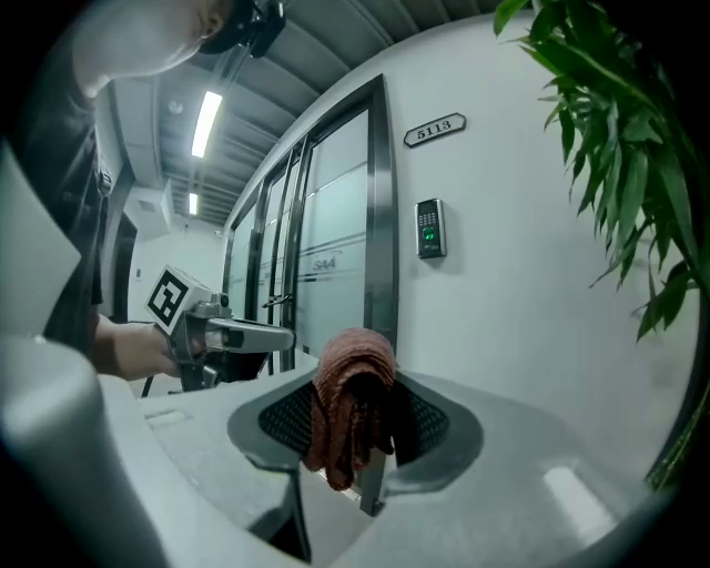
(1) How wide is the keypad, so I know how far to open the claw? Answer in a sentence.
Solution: Width-wise, the keypad comes in at 8.4 centimeters.
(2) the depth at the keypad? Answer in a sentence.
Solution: From the viewpoint of this photo, the keypad is 47.6 centimeters away.
